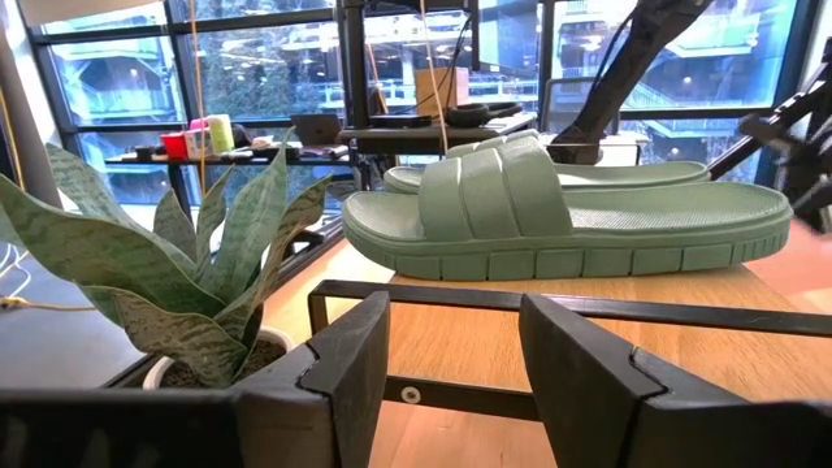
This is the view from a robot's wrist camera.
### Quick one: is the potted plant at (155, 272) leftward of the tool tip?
yes

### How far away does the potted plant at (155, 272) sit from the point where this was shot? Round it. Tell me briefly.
Estimated at 22 centimetres.

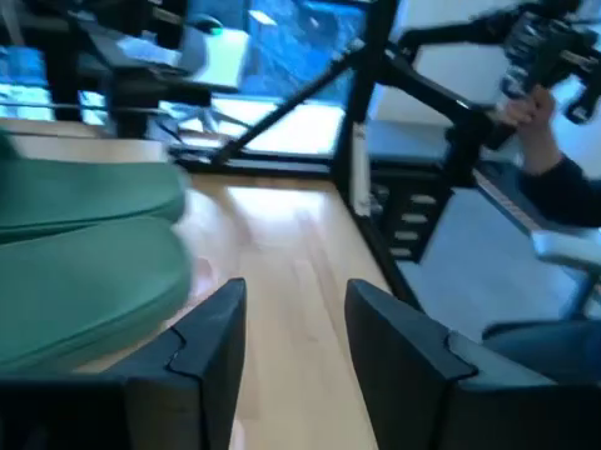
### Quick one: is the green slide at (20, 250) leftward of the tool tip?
yes

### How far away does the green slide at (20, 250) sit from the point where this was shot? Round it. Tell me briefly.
Estimated at 24 centimetres.

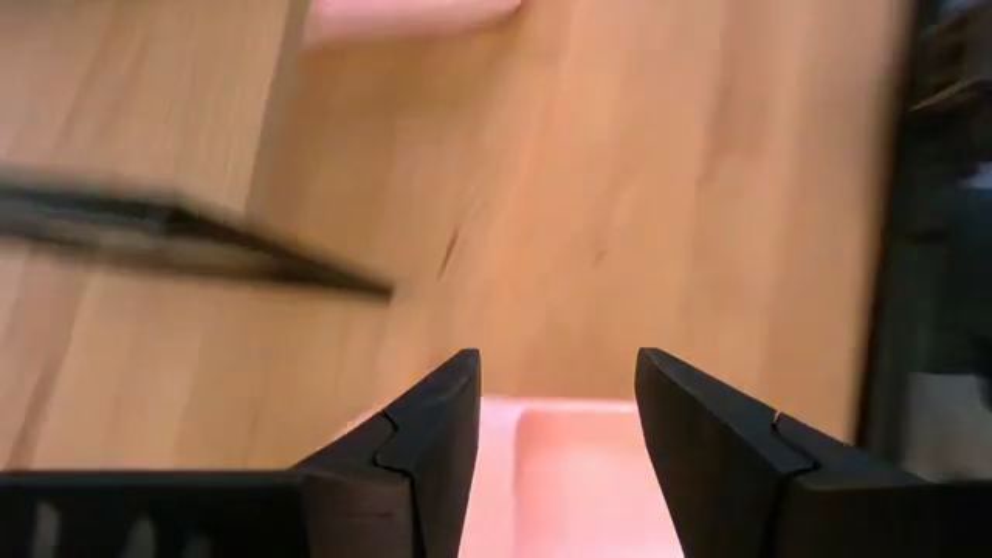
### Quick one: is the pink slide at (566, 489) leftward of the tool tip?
no

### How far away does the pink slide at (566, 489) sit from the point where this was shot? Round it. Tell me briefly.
Estimated at 27 centimetres.

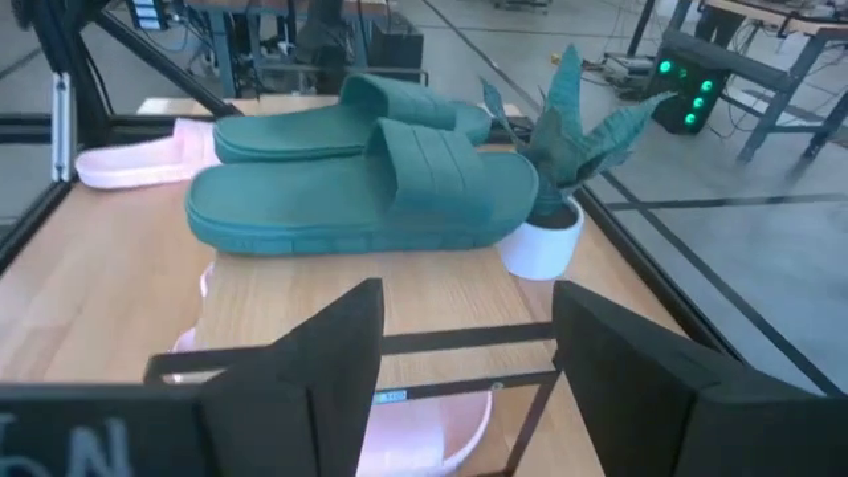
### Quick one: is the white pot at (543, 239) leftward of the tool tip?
no

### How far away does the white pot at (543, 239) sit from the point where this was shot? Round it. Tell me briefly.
Estimated at 48 centimetres.

